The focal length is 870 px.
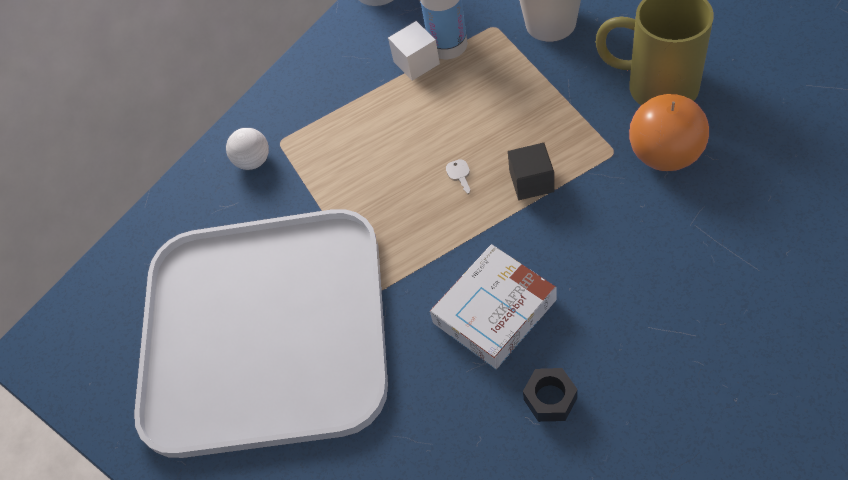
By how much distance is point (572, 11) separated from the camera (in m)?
0.904

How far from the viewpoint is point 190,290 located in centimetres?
82.8

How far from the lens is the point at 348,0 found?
1014 mm

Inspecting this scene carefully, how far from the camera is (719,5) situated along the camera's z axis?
3.054 ft

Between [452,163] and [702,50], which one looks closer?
[702,50]

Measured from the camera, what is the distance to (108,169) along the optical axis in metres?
1.228

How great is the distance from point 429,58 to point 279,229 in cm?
24.6

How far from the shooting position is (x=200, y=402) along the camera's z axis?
76.5cm

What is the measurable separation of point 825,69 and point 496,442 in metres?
0.503

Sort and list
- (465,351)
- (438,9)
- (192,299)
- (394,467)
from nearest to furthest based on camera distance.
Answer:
(394,467)
(465,351)
(192,299)
(438,9)

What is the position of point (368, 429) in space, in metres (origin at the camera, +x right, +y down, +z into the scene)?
(-0.047, 0.160, 0.735)

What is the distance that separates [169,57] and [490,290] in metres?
0.695

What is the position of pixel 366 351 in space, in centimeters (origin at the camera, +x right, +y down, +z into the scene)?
(-5.1, 9.9, 76.9)

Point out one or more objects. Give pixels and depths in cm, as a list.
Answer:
- block [531,171]: 80.6 cm
- nut [555,380]: 72.0 cm

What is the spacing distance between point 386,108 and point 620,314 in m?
0.335

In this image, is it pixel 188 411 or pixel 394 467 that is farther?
pixel 188 411

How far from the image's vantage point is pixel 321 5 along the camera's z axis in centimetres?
144.7

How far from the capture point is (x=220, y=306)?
0.814 metres
